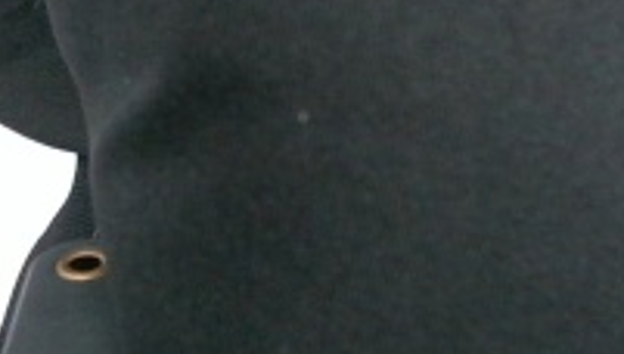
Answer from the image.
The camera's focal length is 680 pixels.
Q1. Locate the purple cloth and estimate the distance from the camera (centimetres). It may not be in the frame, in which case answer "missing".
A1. missing

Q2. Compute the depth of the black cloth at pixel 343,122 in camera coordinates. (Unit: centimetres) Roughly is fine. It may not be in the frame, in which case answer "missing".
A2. 6

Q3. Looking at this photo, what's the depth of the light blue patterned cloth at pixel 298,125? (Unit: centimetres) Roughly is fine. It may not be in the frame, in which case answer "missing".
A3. missing

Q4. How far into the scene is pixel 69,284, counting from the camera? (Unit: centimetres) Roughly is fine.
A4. 8

